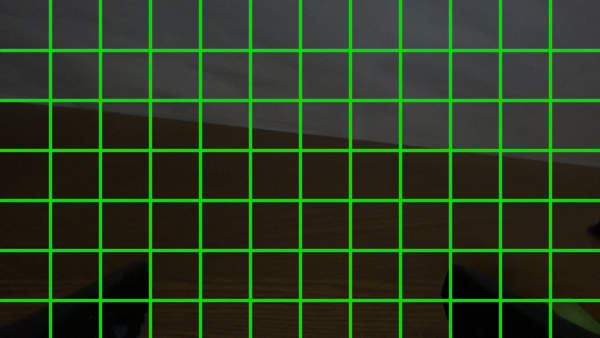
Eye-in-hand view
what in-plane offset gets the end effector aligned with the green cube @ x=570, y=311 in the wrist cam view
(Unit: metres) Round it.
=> right 0.29 and down 0.21
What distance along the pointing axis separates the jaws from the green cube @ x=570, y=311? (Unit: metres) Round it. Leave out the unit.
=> 0.18
